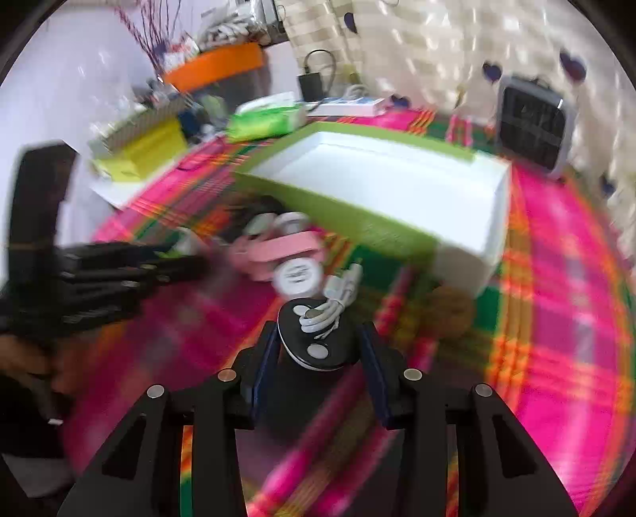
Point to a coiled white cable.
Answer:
(338,298)

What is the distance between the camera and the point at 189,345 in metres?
0.145

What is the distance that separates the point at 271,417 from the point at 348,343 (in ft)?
0.195

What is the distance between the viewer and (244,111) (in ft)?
1.210

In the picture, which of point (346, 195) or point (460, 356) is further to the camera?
point (346, 195)

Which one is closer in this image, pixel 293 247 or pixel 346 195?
pixel 293 247

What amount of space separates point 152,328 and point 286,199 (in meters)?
0.152

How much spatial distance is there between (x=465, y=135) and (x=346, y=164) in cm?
23.6

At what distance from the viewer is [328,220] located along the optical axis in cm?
17.8

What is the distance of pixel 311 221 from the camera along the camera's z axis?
194mm

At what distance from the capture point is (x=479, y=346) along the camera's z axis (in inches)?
4.42

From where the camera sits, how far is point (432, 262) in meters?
0.139

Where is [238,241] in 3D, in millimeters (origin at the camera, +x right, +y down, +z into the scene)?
(-57, -18, 172)

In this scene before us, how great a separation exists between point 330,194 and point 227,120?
48.3 centimetres

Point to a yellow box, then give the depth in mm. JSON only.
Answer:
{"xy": [139, 155], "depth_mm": 371}

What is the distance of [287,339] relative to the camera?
10.3 cm

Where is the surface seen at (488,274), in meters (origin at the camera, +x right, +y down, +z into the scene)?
(0.097, 0.004, 0.113)

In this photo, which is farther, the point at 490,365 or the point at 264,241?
the point at 264,241

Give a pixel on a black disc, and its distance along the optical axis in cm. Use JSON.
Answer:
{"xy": [318, 342], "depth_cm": 10.2}

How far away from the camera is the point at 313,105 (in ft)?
1.391
